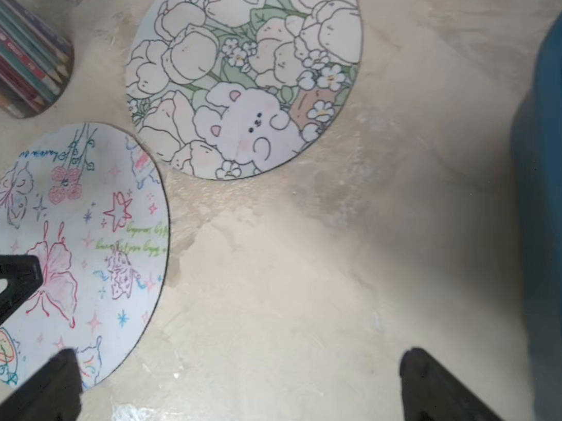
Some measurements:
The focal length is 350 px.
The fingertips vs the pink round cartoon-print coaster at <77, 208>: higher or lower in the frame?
Lower
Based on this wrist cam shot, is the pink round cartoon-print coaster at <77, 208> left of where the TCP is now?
Yes
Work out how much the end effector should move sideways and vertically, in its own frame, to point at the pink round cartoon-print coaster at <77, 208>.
Left by 12.6 cm and down by 5.0 cm
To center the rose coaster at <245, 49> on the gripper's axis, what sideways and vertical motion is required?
Right by 0.1 cm and up by 5.2 cm
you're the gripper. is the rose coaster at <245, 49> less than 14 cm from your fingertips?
No
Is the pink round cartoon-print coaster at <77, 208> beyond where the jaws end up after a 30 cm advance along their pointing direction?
No
